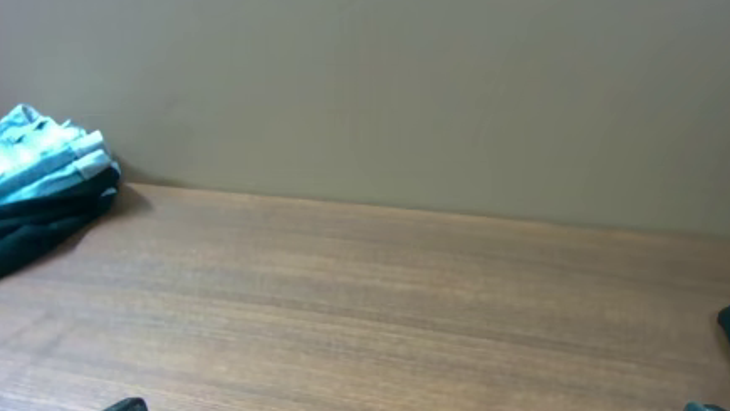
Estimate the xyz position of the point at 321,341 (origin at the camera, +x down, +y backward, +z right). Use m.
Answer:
(0.105, -0.424, -0.032)

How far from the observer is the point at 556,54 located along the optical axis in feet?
1.744

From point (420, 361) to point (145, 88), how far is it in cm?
50.6

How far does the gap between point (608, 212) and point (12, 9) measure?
747mm

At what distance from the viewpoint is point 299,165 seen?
678mm

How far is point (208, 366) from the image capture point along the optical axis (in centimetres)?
40.3

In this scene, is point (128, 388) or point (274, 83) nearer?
point (128, 388)

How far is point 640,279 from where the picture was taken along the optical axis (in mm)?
477

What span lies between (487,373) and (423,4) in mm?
370

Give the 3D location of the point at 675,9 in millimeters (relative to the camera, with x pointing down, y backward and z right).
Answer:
(-183, -481, 288)

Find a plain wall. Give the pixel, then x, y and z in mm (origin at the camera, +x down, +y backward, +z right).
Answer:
[433, 64], at (-148, -576, 74)

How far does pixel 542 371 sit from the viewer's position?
1.224 feet

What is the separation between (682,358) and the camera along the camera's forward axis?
1.232 feet

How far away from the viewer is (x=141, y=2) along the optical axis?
65.6 centimetres

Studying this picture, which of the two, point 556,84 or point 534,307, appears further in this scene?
point 556,84

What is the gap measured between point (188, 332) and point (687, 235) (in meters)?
0.505

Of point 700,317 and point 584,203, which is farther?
point 584,203

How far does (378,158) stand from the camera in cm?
64.1
